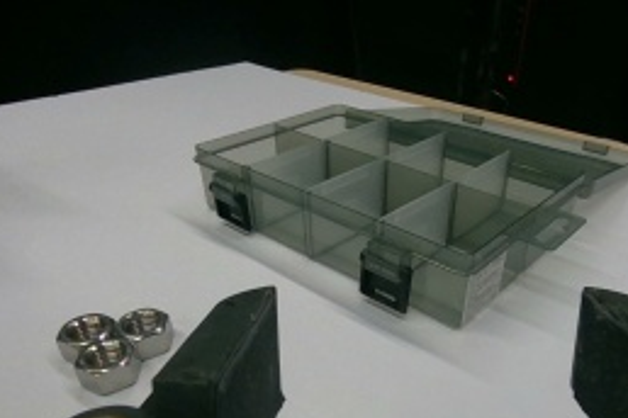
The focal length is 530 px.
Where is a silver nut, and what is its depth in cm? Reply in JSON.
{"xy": [147, 329], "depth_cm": 22.2}
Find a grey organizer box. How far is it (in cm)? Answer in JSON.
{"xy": [419, 181], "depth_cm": 29.9}
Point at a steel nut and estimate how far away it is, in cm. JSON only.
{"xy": [91, 329], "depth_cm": 22.1}
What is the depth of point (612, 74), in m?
1.720
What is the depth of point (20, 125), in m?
0.468
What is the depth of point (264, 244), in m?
0.307
